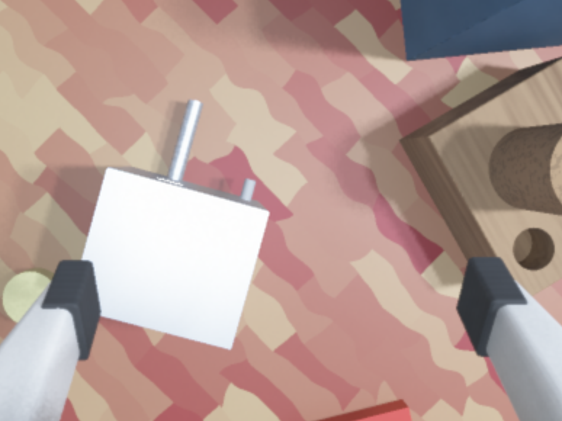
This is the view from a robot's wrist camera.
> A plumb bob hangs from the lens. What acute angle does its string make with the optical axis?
8 deg
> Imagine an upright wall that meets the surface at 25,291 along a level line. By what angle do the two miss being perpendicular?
0 deg
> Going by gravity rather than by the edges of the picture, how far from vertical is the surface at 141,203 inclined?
90 deg
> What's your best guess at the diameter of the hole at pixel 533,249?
21 millimeters
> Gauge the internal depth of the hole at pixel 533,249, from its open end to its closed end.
21 millimeters
